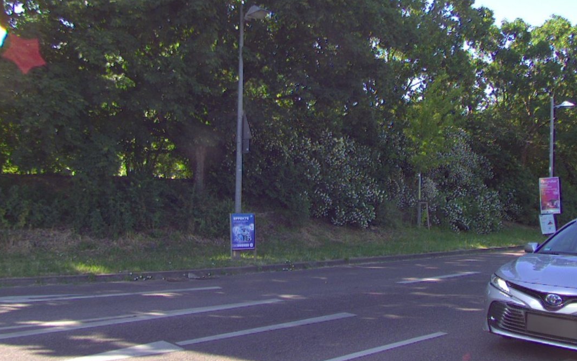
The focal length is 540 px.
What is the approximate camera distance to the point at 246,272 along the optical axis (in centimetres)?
1225

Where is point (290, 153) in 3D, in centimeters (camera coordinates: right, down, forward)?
(3, -97, 2015)

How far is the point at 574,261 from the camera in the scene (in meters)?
5.86

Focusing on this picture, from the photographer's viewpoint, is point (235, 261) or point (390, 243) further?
point (390, 243)

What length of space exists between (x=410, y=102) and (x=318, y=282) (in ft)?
55.5

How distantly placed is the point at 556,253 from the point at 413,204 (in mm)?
17173

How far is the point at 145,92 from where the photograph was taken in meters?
13.7

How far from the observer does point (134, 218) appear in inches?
581

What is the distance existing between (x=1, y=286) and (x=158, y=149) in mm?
11185

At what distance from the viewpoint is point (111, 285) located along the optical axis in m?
9.84

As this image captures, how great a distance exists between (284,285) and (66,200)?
7.78 m

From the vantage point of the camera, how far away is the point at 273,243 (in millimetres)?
16463

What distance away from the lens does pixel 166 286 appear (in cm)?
979

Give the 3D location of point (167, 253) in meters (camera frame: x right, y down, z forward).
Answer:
(-3.11, 1.79, 13.61)

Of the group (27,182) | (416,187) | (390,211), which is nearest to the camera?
(27,182)

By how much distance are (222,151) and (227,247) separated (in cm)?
555

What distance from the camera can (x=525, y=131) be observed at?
32.2 metres

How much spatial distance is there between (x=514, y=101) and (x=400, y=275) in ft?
89.9

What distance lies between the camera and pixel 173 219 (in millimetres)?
16126

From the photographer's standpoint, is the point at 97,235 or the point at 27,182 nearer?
the point at 97,235

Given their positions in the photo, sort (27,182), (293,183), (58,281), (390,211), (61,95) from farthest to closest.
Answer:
(390,211) > (293,183) > (27,182) > (61,95) > (58,281)

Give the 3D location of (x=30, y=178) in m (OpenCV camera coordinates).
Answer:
(-7.76, -0.06, 15.73)

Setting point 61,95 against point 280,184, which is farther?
point 280,184
